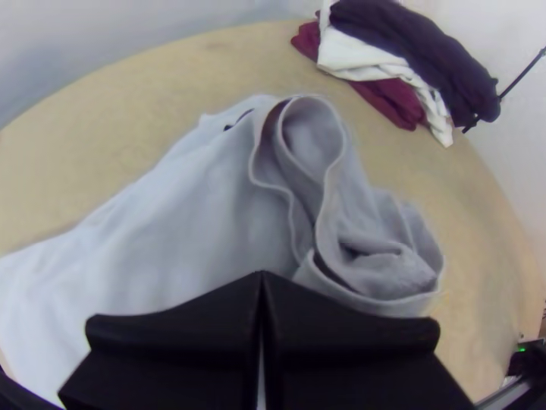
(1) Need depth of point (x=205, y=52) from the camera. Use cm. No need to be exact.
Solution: 28 cm.
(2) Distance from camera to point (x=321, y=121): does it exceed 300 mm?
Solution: No.
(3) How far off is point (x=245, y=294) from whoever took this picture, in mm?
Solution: 68 mm.
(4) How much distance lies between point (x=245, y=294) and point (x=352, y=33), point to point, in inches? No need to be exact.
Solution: 14 in.
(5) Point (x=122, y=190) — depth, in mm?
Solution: 184 mm.
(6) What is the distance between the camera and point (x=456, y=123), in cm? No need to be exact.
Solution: 31 cm.
